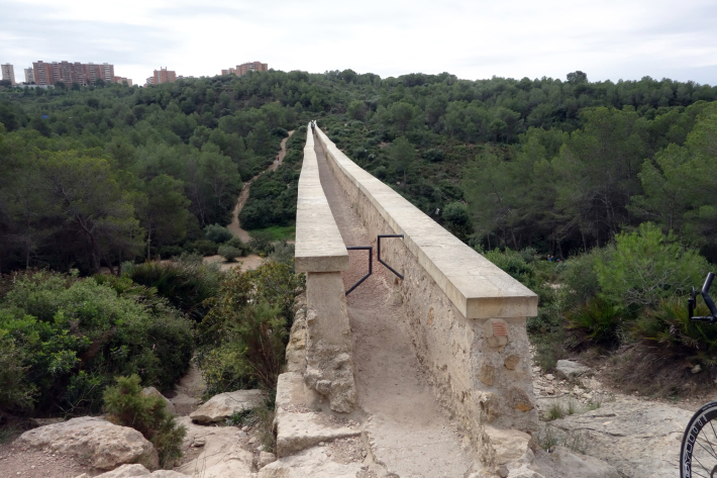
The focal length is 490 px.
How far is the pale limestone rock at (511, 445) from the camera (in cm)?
271.3
